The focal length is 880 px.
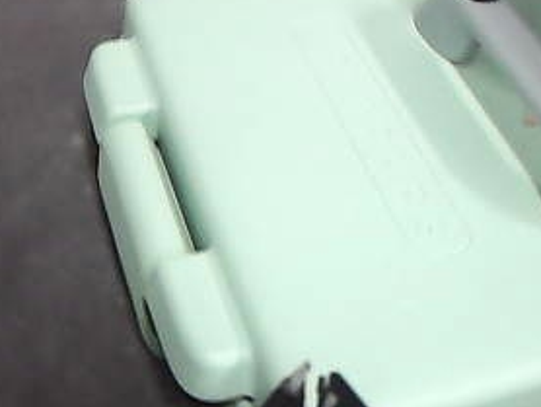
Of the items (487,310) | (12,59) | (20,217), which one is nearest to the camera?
(487,310)

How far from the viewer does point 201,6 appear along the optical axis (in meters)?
0.42

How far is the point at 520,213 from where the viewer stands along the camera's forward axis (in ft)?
1.17

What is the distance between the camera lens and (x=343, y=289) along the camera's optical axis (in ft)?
1.05

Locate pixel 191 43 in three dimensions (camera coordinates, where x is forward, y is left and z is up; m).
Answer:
(0.402, 0.036, 0.072)

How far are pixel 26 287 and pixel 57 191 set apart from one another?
6.0cm

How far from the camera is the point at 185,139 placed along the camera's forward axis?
36.4 cm

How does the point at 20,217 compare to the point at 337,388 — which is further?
the point at 20,217

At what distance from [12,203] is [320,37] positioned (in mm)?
170

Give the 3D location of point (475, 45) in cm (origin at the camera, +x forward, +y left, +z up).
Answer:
(40.1, -9.4, 7.2)

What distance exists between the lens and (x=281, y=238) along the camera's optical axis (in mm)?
331

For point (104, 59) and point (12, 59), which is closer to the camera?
point (104, 59)

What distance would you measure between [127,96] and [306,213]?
0.10 m

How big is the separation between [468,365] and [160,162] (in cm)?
15.2

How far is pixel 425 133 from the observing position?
15.03 inches

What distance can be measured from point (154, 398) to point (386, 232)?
0.12 m

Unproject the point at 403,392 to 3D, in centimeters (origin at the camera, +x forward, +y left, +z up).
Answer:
(29.5, -4.5, -6.3)

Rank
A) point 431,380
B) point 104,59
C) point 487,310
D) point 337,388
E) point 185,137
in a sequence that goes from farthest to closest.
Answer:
point 104,59 → point 185,137 → point 487,310 → point 431,380 → point 337,388

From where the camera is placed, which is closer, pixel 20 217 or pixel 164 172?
pixel 164 172

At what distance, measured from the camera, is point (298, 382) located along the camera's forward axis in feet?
0.37

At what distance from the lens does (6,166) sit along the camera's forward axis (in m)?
0.45

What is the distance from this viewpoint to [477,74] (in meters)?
0.41

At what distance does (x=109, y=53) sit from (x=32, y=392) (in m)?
0.15
